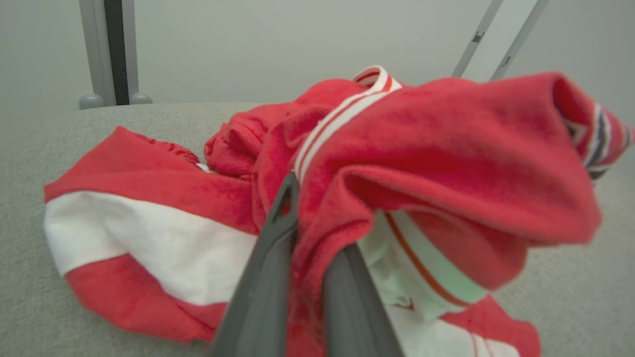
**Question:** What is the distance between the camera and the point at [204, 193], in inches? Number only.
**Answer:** 5.0

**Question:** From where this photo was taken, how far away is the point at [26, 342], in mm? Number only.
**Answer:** 112

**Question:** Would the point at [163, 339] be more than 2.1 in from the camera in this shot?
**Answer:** yep

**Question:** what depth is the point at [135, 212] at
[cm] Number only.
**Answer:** 11.7

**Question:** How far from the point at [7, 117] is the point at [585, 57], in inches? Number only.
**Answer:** 50.6

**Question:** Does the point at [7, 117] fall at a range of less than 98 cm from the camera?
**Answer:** yep

